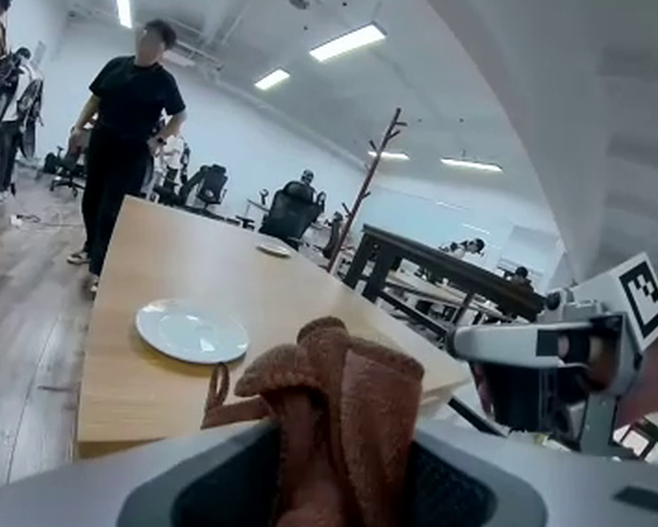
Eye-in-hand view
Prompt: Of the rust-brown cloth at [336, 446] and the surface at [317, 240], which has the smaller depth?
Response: The rust-brown cloth at [336, 446].

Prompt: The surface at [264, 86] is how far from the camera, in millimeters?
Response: 4700 mm.

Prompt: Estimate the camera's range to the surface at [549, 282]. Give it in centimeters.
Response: 423.8 cm.

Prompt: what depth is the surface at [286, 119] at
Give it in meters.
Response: 6.041 m.

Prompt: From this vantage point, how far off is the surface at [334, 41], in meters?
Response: 2.771 m.

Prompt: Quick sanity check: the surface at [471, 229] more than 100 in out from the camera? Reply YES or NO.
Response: YES.

